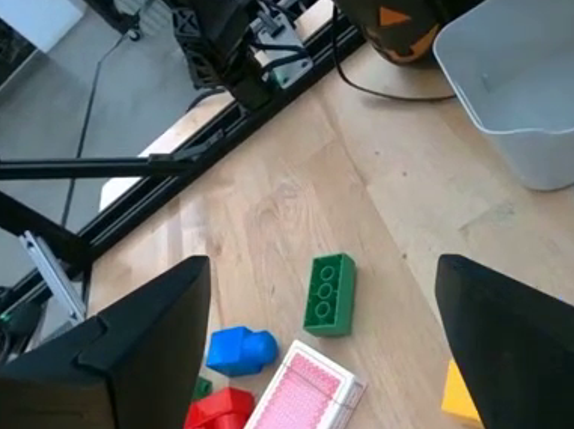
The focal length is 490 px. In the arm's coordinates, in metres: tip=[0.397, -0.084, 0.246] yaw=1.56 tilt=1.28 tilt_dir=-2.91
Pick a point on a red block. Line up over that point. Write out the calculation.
Red block: pixel (217, 416)
Where the gripper would land: below the picture
Error right in the picture ≈ -0.229 m
Error up in the picture ≈ 0.097 m
Picture right, in the arm's axes = (cos(yaw), sin(yaw)) = (cos(1.56), sin(1.56)) = (0.011, 1.000)
Picture up, in the arm's axes = (-sin(yaw), cos(yaw)) = (-1.000, 0.011)
Move = error right * picture right + error up * picture up = -0.229 * (0.011, 1.000) + 0.097 * (-1.000, 0.011) = (-0.100, -0.228) m
Goal = tip + move = (0.397, -0.084) + (-0.100, -0.228) = (0.297, -0.312) m
Distance to move = sqrt((-0.100)^2 + (-0.228)^2) = 0.249 m
Lined up already (within 0.02 m)? 0.249 >= 0.02, so no
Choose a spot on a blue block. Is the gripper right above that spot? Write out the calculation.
Blue block: pixel (244, 348)
Where the gripper would land: below the picture
Error right in the picture ≈ -0.201 m
Error up in the picture ≈ 0.144 m
Picture right, in the arm's axes = (cos(yaw), sin(yaw)) = (cos(1.56), sin(1.56)) = (0.011, 1.000)
Picture up, in the arm's axes = (-sin(yaw), cos(yaw)) = (-1.000, 0.011)
Move = error right * picture right + error up * picture up = -0.201 * (0.011, 1.000) + 0.144 * (-1.000, 0.011) = (-0.146, -0.199) m
Goal = tip + move = (0.397, -0.084) + (-0.146, -0.199) = (0.251, -0.283) m
Distance to move = sqrt((-0.146)^2 + (-0.199)^2) = 0.247 m
Lined up (within 0.02 m)? 0.247 >= 0.02, so no
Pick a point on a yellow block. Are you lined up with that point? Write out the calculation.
Yellow block: pixel (458, 407)
Where the gripper would land: below the picture
Error right in the picture ≈ -0.040 m
Error up in the picture ≈ 0.053 m
Picture right, in the arm's axes = (cos(yaw), sin(yaw)) = (cos(1.56), sin(1.56)) = (0.011, 1.000)
Picture up, in the arm's axes = (-sin(yaw), cos(yaw)) = (-1.000, 0.011)
Move = error right * picture right + error up * picture up = -0.040 * (0.011, 1.000) + 0.053 * (-1.000, 0.011) = (-0.053, -0.039) m
Goal = tip + move = (0.397, -0.084) + (-0.053, -0.039) = (0.344, -0.123) m
Distance to move = sqrt((-0.053)^2 + (-0.039)^2) = 0.066 m
Lined up (within 0.02 m)? 0.066 >= 0.02, so no
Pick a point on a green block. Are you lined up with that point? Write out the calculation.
Green block: pixel (327, 321)
Where the gripper would land: below the picture
Error right in the picture ≈ -0.125 m
Error up in the picture ≈ 0.147 m
Picture right, in the arm's axes = (cos(yaw), sin(yaw)) = (cos(1.56), sin(1.56)) = (0.011, 1.000)
Picture up, in the arm's axes = (-sin(yaw), cos(yaw)) = (-1.000, 0.011)
Move = error right * picture right + error up * picture up = -0.125 * (0.011, 1.000) + 0.147 * (-1.000, 0.011) = (-0.148, -0.123) m
Goal = tip + move = (0.397, -0.084) + (-0.148, -0.123) = (0.249, -0.207) m
Distance to move = sqrt((-0.148)^2 + (-0.123)^2) = 0.192 m
Lined up (within 0.02 m)? 0.192 >= 0.02, so no
